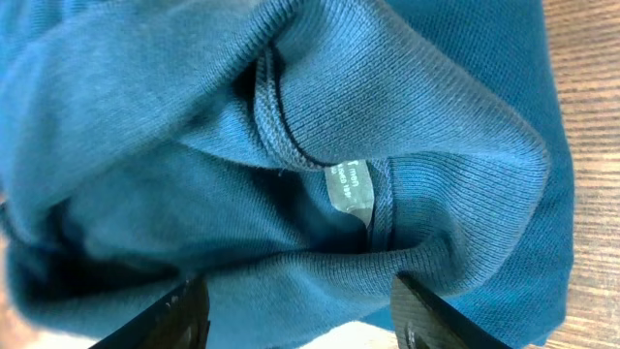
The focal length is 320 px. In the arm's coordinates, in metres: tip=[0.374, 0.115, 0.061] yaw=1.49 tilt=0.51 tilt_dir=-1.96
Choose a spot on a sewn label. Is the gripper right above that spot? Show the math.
Sewn label: at (351, 184)
Spot straight below the gripper: (331, 259)
Error right in the picture ≈ 0.000 m
Error up in the picture ≈ 0.024 m
Picture right, in the arm's axes = (cos(yaw), sin(yaw)) = (cos(1.49), sin(1.49)) = (0.081, 0.997)
Picture up, in the arm's axes = (-sin(yaw), cos(yaw)) = (-0.997, 0.081)
Move = error right · picture right + error up · picture up = 0.000 · (0.081, 0.997) + 0.024 · (-0.997, 0.081) = (-0.024, 0.002) m
Goal = tip + move = (0.374, 0.115) + (-0.024, 0.002) = (0.350, 0.117) m
Length of the move = √((-0.024)² + 0.002²) = 0.024 m
Lined up (within 0.02 m)? 0.024 ≥ 0.02, so no
